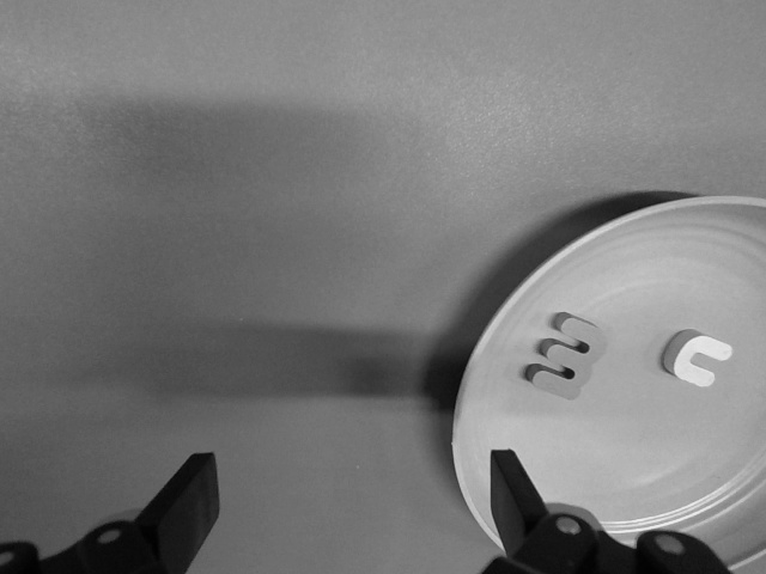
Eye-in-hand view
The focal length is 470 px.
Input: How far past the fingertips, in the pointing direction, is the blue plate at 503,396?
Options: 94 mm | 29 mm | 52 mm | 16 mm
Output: 52 mm
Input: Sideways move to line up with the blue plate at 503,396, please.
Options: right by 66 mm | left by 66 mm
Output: right by 66 mm
